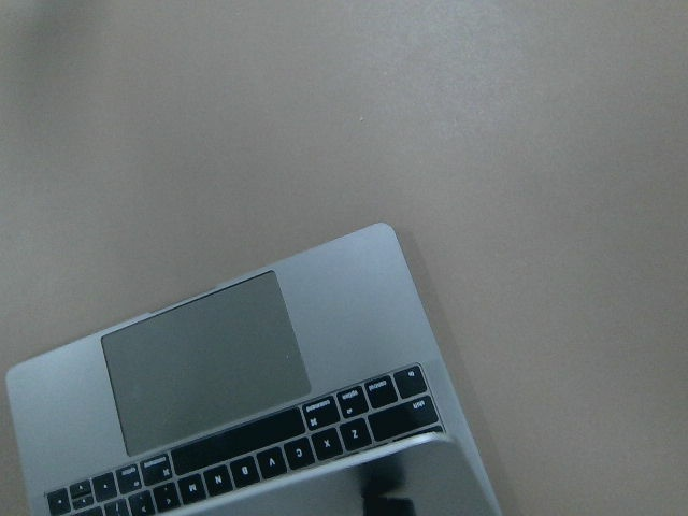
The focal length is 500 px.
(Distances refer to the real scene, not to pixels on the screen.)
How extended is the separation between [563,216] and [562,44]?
0.12 meters

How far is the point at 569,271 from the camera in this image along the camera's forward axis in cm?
30.7

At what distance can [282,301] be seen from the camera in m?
0.33

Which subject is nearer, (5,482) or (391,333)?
(391,333)

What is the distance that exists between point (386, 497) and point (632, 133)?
271mm

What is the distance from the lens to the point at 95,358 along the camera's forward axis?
352 millimetres

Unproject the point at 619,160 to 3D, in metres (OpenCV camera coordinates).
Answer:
(0.172, -0.060, 0.311)

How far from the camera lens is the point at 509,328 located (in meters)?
0.31

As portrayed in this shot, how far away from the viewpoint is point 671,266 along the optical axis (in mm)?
296

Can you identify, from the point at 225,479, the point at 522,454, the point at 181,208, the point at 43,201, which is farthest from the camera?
the point at 43,201

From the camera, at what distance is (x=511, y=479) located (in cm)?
29.5

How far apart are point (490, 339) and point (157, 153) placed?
10.84 inches

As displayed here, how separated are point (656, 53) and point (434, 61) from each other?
14.0 cm

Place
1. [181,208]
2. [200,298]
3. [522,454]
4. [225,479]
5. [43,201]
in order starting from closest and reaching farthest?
1. [522,454]
2. [225,479]
3. [200,298]
4. [181,208]
5. [43,201]

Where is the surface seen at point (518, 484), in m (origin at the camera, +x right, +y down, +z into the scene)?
(0.103, 0.135, 0.294)

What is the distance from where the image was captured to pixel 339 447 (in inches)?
12.10

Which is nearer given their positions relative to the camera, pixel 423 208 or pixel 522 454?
pixel 522 454

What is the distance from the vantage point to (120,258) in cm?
37.0

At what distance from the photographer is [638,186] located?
1.006 feet

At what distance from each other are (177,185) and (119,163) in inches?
2.12

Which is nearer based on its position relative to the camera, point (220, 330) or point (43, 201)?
point (220, 330)

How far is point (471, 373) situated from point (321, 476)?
0.18m

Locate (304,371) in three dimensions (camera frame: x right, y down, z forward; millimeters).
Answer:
(-26, 74, 320)
